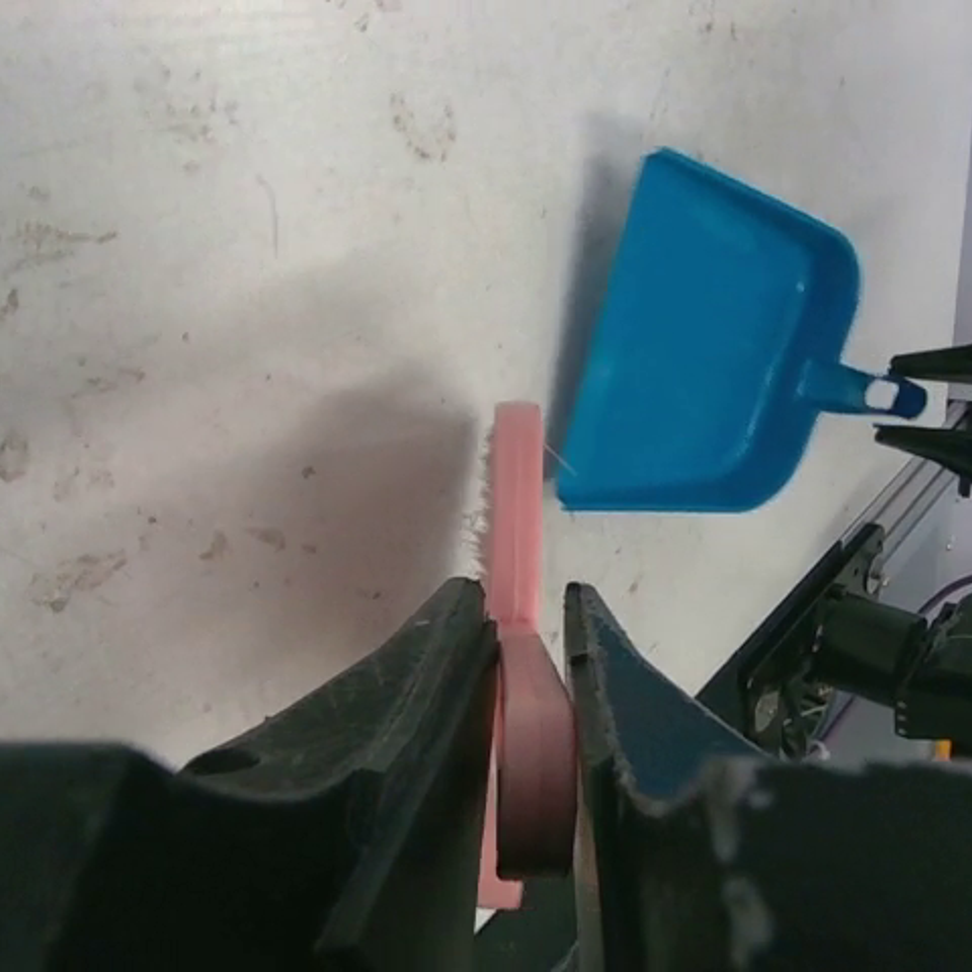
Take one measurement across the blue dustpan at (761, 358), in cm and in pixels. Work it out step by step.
Actual span ≈ 12.4 cm
Edges: (718, 510), (803, 214)
Apparent span = √((803 − 718)² + (510 − 214)²) = 308 px
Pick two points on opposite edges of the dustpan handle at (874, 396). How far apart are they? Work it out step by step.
Actual span ≈ 5.6 cm
Edges: (800, 378), (922, 409)
Apparent span = √((922 − 800)² + (409 − 378)²) = 126 px
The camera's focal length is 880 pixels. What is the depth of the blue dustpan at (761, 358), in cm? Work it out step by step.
Depth = focal length × actual span / apparent span = 880 × 12.4 / 308 = 35.4 cm
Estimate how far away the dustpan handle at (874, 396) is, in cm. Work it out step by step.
Depth = focal length × actual span / apparent span = 880 × 5.6 / 126 = 39.1 cm
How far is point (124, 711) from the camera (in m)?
0.219
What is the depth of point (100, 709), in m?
0.214
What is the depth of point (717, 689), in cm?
48.8
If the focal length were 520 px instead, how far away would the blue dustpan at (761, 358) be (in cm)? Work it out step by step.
Depth = focal length × actual span / apparent span = 520 × 12.4 / 308 = 20.9 cm
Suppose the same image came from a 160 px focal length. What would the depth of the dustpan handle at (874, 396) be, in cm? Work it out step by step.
Depth = focal length × actual span / apparent span = 160 × 5.6 / 126 = 7.1 cm
